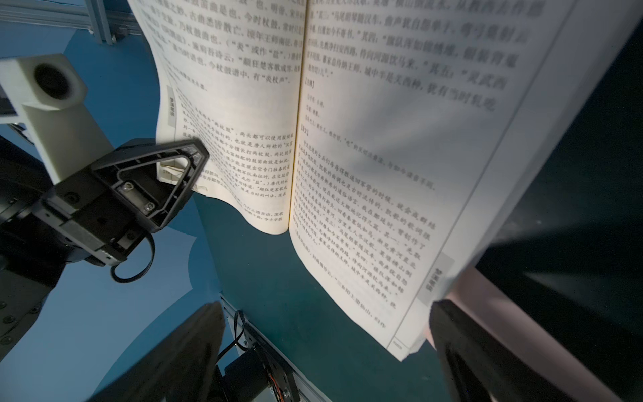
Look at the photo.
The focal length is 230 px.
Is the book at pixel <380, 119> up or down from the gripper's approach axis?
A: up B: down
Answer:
A
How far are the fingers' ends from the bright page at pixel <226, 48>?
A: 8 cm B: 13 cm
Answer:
B
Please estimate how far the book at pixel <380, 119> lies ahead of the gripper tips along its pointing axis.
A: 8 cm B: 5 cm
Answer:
B
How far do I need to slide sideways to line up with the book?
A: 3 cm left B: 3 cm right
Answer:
B
